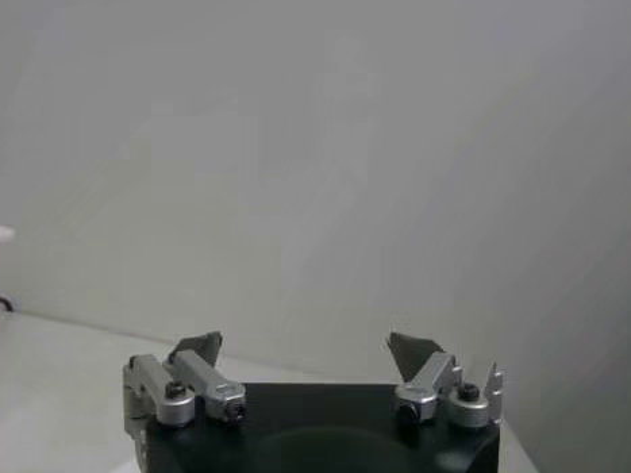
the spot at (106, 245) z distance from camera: 56.5 cm
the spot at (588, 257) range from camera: 51.8 cm
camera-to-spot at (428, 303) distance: 54.3 cm
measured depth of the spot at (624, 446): 55.9 cm
